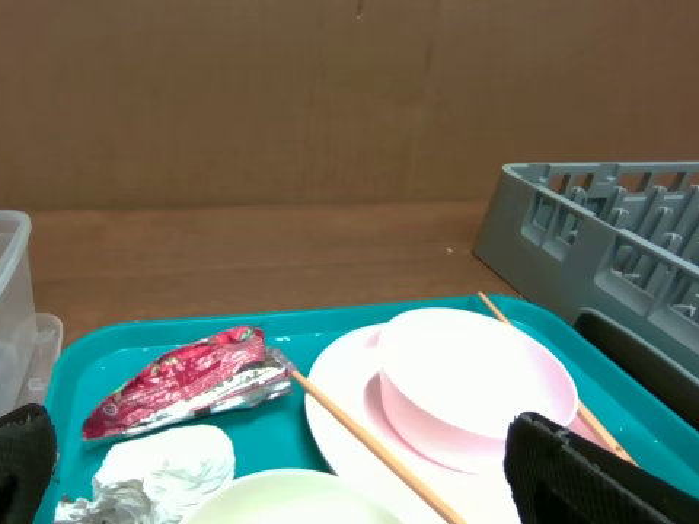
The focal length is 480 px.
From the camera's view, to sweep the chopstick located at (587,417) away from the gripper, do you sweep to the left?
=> no
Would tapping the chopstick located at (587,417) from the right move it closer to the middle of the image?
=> yes
